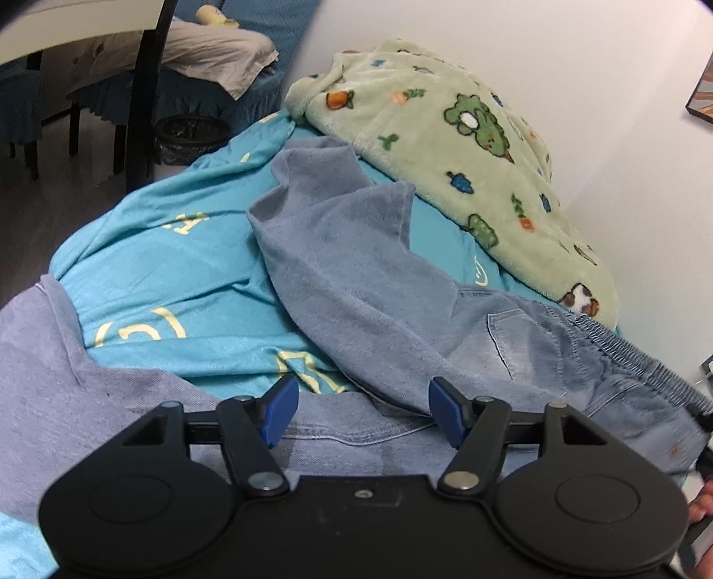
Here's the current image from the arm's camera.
Distance of the green blanket near (446, 147) from the lens, in mm? Leave out the unit. 580
Who's farther from the camera here, the bed near (147, 276) or point (470, 55)? point (470, 55)
Depth estimate for point (440, 458), please. (Unit: mm) Leave out the unit. 241
Of point (188, 209) and point (239, 198), which sits deeper in the scene? point (239, 198)
